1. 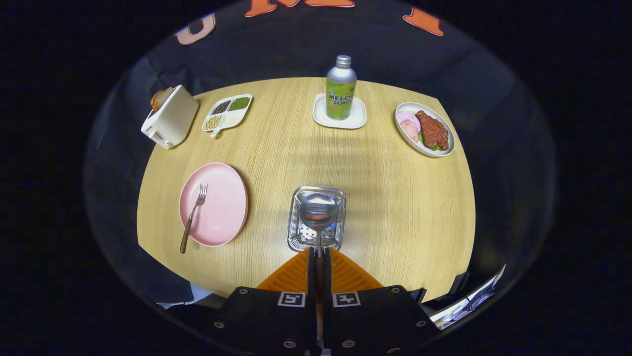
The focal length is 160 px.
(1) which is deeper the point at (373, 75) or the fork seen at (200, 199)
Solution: The point at (373, 75)
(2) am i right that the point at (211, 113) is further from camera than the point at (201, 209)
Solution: Yes
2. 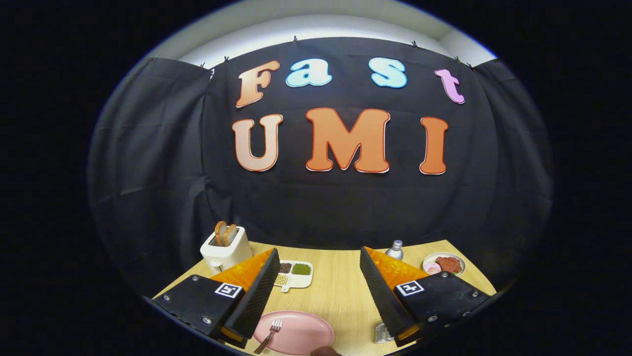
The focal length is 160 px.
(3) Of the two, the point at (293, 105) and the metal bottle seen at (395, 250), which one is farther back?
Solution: The point at (293, 105)
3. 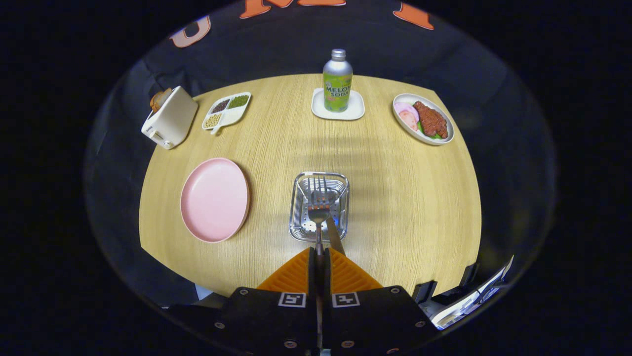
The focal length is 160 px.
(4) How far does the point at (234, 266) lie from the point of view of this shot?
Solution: 272mm
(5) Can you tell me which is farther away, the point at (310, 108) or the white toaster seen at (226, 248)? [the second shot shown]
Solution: The point at (310, 108)
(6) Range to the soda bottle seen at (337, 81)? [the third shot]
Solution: 258mm
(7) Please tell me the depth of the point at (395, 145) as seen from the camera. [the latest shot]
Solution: 331mm
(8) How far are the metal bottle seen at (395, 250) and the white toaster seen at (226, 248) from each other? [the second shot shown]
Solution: 499mm
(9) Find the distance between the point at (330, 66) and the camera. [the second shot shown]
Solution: 552mm
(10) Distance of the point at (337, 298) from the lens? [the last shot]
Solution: 61mm
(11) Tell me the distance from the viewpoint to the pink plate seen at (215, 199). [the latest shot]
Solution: 312mm
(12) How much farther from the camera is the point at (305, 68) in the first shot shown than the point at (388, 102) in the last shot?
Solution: 96mm
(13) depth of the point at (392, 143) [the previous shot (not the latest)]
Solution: 605mm
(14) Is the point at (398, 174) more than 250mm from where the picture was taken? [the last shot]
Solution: Yes
